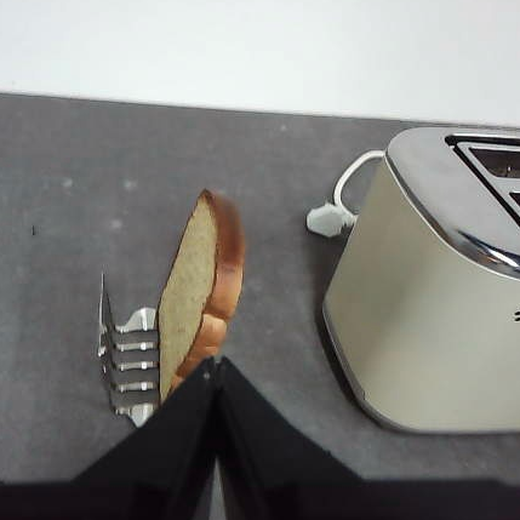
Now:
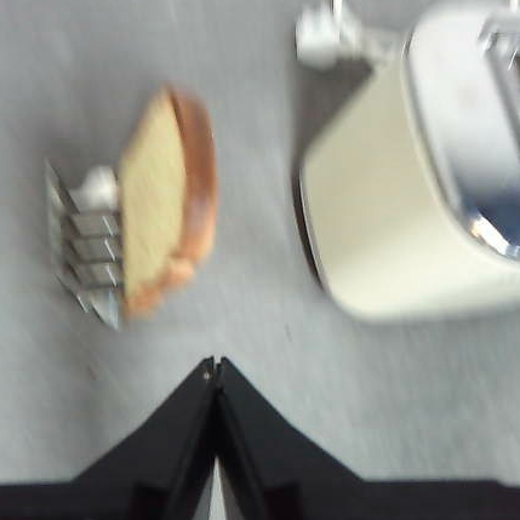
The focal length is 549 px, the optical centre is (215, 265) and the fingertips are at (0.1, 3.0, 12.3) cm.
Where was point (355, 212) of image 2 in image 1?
[374, 298]
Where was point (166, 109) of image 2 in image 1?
[202, 205]
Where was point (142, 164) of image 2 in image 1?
[180, 261]
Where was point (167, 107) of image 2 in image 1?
[203, 203]
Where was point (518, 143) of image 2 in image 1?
[496, 197]
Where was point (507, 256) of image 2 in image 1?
[517, 273]
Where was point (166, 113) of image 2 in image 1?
[202, 207]
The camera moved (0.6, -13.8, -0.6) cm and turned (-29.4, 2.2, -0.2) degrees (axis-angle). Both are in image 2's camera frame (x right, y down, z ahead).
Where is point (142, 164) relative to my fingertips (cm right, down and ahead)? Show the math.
Same point in image 1: (180, 261)
Lens distortion: small
Without the rotation = (180, 261) rotated by (29.4, -2.2, 0.2) degrees = (152, -50)
Shift in y = -50 − 164 = -214 px
Pixels from centre = -50 − 265 = -315 px
Depth = (focal length × move down − pixels from centre × move ahead) / shift = (549 × (-13.8) − (-315) × (-0.6)) / (-214) = (-7576.2 − 189) / (-214) = -7765.2 / (-214) = 36.3 cm
Right of the camera = (x − centre x) × depth / focal length = (142 − 215) × 36.3 / 549 = -4.8 cm
Down from the camera = (y − centre y) × depth / focal length = (164 − 265) × 36.3 / 549 = -6.7 cm
From the fingertips = (right, down, depth) − fingertips = (-4.8, -6.7, 36.3) − (0.1, 3.0, 12.3) = (-4.9, -9.7, 24.0) cm
If I closed now, would that point be between the fingertips? no
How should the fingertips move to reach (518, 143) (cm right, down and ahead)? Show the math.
Same point in image 1: (496, 197)
Lens distortion: small
Without the rotation = (496, 197) rotated by (29.4, -2.2, 0.2) degrees = (531, -134)
Shift in y = -134 − 143 = -277 px
Pixels from centre = -134 − 265 = -399 px
Depth = (focal length × move down − pixels from centre × move ahead) / shift = (549 × (-13.8) − (-399) × (-0.6)) / (-277) = (-7576.2 − 239.4) / (-277) = -7815.6 / (-277) = 28.2 cm
Right of the camera ≈ 15.4 cm
Down from the camera ≈ -6.2 cm
From the fingertips = (right, down, depth) − fingertips = (15.4, -6.2, 28.2) − (0.1, 3.0, 12.3) = (15.3, -9.2, 15.9) cm
If I closed now, would that point be between the fingertips? no
